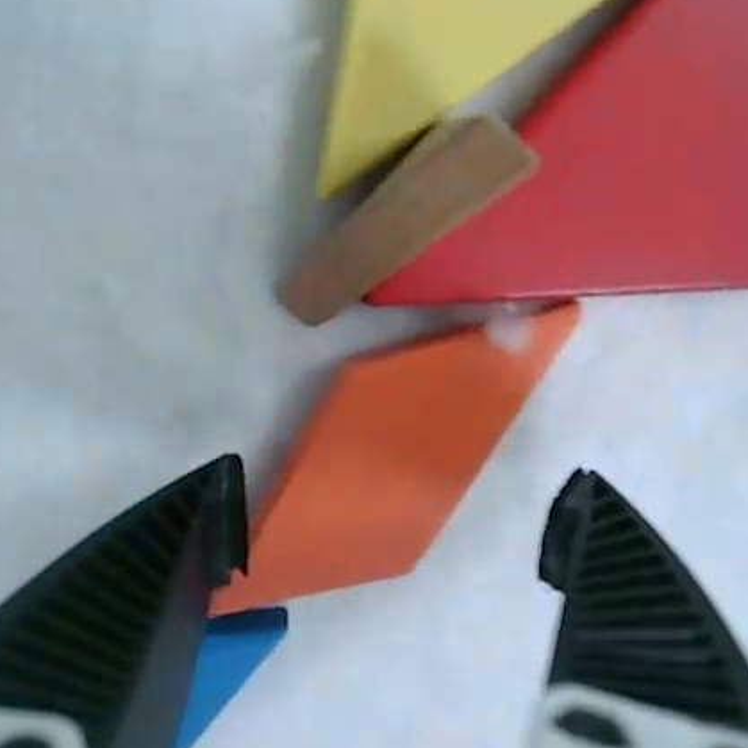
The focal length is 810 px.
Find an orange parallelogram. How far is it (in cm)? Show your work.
Pixel: (398, 456)
Endpoints: (316, 405), (459, 500)
Size in pixels = sqrt((459 - 316)^2 + (500 - 405)^2) = 172 px
True size: about 2.9 cm
Distance from the camera = focal length * true size / size in pixels = 810 * 2.9 / 172 = 13.7 cm
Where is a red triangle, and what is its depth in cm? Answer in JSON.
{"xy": [631, 181], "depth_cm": 11.1}
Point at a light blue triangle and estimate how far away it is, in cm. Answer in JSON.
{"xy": [222, 663], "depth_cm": 13.9}
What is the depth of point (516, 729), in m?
0.15
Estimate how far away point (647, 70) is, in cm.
10.7
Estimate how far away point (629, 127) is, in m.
0.11
